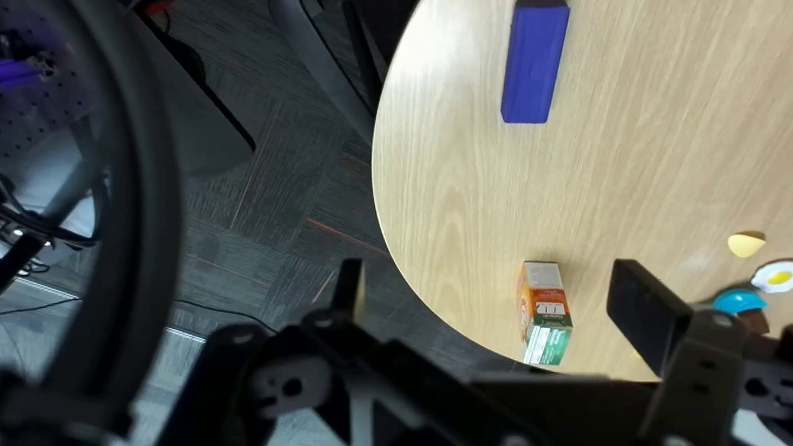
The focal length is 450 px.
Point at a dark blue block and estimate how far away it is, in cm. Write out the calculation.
Pixel: (534, 69)
Opposite edges: (507, 58), (558, 65)
Span in pixels = √((558 − 507)² + (65 − 58)²) = 51 px
Actual span ≈ 5.4 cm
Distance from the camera = focal length × actual span ÷ span in pixels = 450 × 5.4 ÷ 51 = 47.6 cm
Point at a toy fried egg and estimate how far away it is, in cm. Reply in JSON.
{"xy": [774, 277], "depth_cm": 67.3}
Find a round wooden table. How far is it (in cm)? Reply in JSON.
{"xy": [446, 186], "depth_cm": 60.7}
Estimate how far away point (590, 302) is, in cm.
73.9
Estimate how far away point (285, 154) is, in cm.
148.1
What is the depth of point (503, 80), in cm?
50.4
